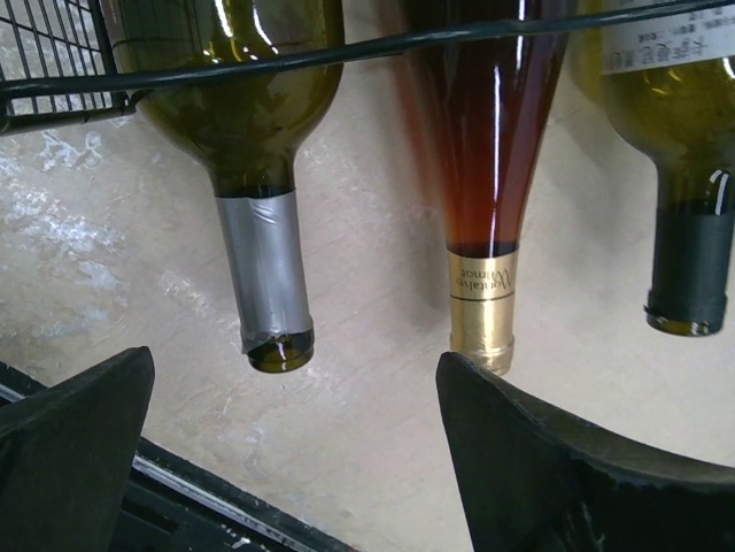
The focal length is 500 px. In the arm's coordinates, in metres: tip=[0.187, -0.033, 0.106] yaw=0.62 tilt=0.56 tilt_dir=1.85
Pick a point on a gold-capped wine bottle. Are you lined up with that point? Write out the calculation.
Gold-capped wine bottle: at (486, 79)
Spot straight below the gripper: (278, 314)
Offset right in the picture ≈ 0.074 m
Offset up in the picture ≈ 0.082 m
Picture right, in the arm's axes = (cos(yaw), sin(yaw)) = (cos(0.62), sin(0.62)) = (0.814, 0.581)
Picture up, in the arm's axes = (-sin(yaw), cos(yaw)) = (-0.581, 0.814)
Move = offset right × picture right + offset up × picture up = 0.074 × (0.814, 0.581) + 0.082 × (-0.581, 0.814) = (0.013, 0.110) m
New position = tip + move = (0.187, -0.033) + (0.013, 0.110) = (0.200, 0.077) m
Length of the move = √(0.013² + 0.110²) = 0.111 m
Lined up (within 0.02 m)? 0.111 ≥ 0.02, so no
